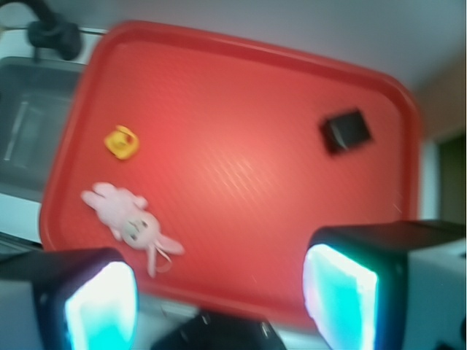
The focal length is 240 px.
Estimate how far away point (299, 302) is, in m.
0.249
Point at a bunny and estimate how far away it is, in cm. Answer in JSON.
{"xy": [119, 208], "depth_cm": 23.0}
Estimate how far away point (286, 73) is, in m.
0.294
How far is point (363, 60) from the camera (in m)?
0.282
